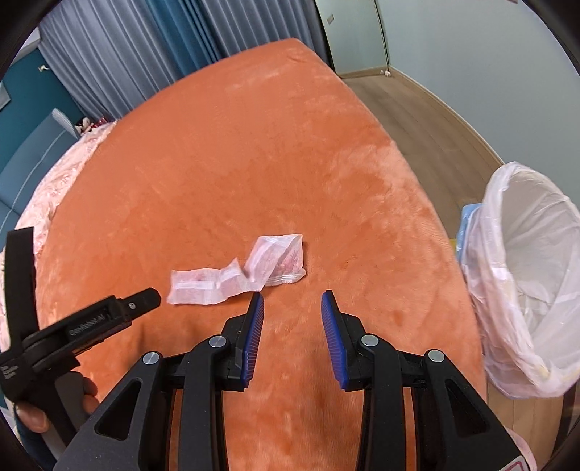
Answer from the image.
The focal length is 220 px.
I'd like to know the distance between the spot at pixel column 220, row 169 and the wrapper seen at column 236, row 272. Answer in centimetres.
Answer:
Approx. 19.2 cm
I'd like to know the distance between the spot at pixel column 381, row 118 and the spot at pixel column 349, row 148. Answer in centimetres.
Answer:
Approx. 107.0 cm
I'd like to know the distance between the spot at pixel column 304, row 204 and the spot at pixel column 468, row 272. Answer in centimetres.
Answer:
Approx. 18.4 cm
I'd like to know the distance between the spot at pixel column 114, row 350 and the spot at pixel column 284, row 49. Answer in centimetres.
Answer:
Approx. 112.1 cm
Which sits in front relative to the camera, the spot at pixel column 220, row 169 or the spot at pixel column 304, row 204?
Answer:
The spot at pixel column 304, row 204
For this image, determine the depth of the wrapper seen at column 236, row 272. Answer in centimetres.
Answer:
Approx. 19.7 cm
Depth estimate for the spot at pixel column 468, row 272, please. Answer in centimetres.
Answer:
Approx. 16.4 cm
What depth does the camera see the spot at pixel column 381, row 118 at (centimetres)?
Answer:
Approx. 105.3 cm
